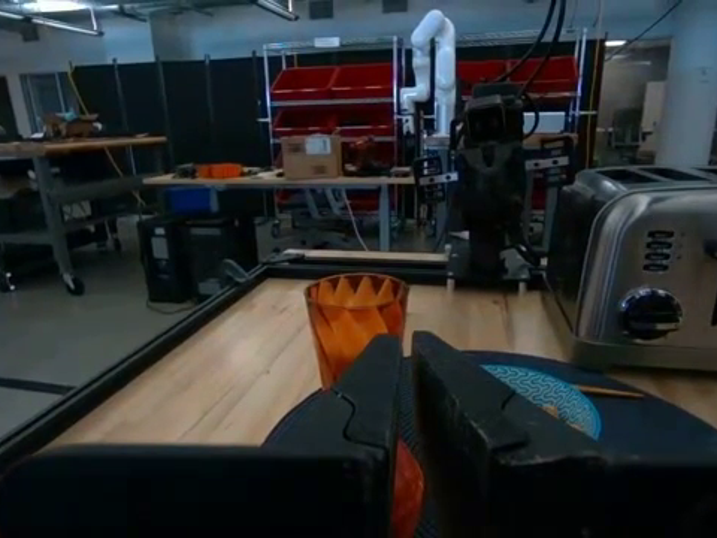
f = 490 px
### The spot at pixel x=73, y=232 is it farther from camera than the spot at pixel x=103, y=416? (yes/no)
yes

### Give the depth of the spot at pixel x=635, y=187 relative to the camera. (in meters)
0.465

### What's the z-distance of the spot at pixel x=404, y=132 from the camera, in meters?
2.879

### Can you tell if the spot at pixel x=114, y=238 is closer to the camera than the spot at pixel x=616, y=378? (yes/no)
no

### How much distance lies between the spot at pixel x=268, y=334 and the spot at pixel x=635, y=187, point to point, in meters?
0.443

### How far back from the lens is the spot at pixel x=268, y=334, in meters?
0.612

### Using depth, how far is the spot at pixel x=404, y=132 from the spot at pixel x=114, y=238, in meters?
2.886

